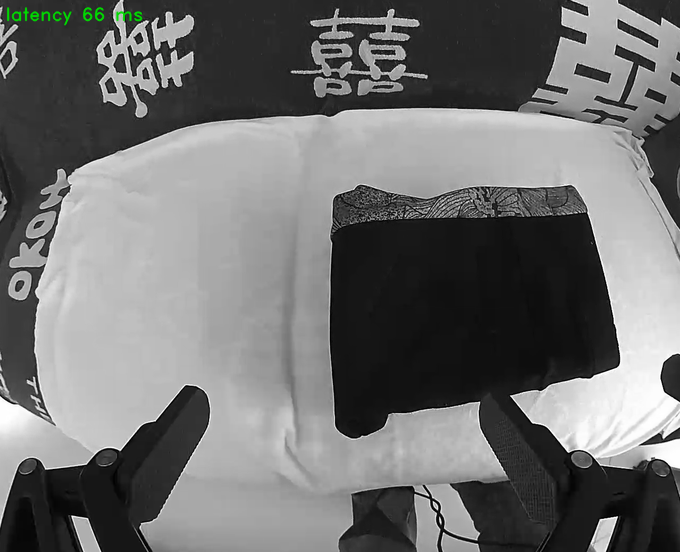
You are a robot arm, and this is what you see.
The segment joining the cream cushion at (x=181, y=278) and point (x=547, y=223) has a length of four hundred forty-three millimetres.
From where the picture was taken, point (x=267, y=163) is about four hundred fifty-eight millimetres away.
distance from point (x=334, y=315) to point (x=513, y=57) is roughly four hundred fifty-four millimetres
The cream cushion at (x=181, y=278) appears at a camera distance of three hundred ninety-six millimetres.
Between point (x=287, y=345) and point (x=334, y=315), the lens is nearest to point (x=334, y=315).
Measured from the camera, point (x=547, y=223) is two hundred eighty-four millimetres away.
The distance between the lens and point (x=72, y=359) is three hundred sixty-four millimetres.
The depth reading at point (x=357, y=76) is four hundred twenty-two millimetres.
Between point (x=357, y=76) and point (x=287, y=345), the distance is three hundred ninety-five millimetres.
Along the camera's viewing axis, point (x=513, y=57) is three hundred forty-nine millimetres out.
